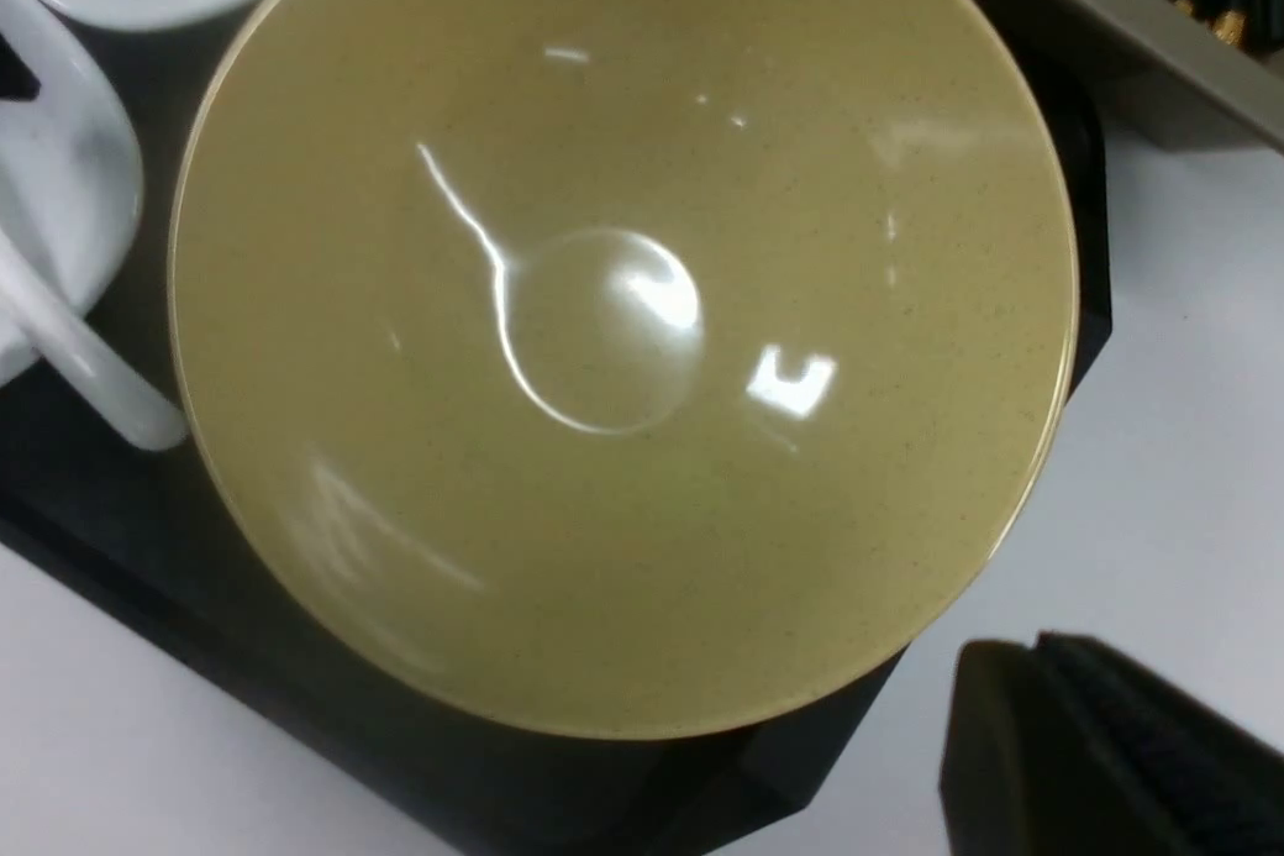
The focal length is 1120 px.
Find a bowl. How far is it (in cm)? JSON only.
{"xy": [614, 335], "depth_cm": 35.2}
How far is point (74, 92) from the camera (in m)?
0.33
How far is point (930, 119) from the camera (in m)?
0.30
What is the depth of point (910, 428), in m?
0.31
